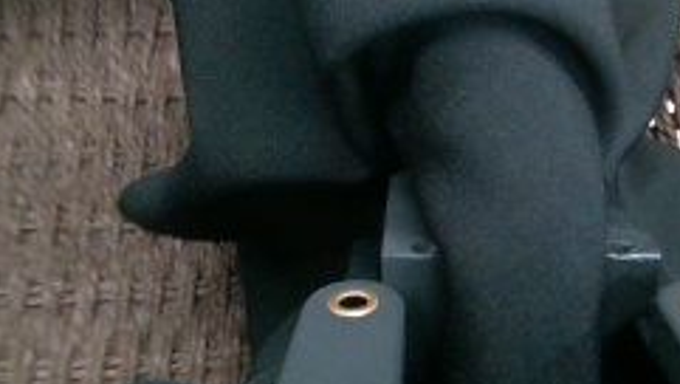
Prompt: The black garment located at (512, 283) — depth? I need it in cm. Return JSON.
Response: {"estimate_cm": 7}

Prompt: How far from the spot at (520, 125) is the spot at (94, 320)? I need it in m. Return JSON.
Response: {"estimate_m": 0.19}

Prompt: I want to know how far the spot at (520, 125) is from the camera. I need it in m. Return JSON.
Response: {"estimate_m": 0.08}

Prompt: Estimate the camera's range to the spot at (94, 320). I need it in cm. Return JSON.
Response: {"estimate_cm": 22}

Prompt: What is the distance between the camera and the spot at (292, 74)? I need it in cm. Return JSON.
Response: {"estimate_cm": 11}

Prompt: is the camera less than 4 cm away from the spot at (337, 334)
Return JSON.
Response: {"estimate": false}

